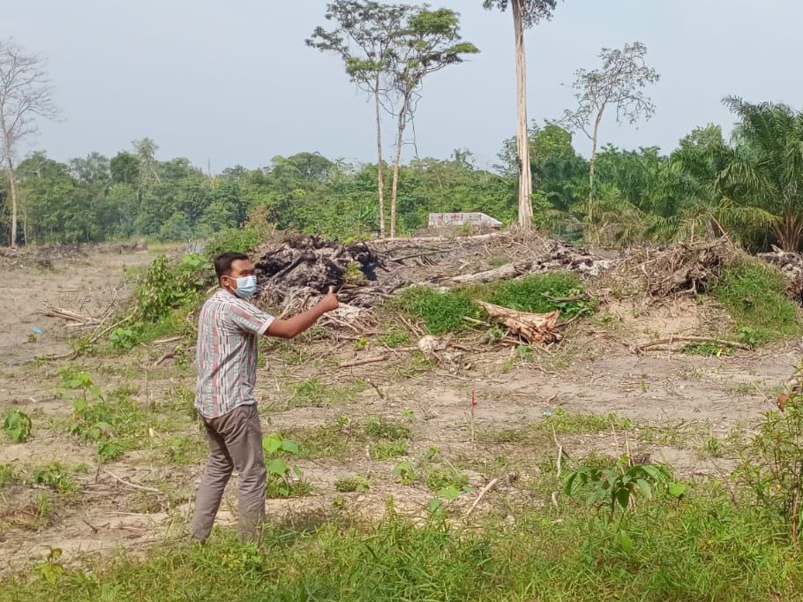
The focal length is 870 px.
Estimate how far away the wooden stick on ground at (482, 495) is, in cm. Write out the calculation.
Edges: (498, 478), (463, 516)
Physical size ~ 30.5 cm
Size in pixels = sqrt((498 - 463)**2 + (516 - 478)**2) = 52 px
Distance = focal length * physical size / size in pixels = 870 * 30.5 / 52 = 510.3 cm
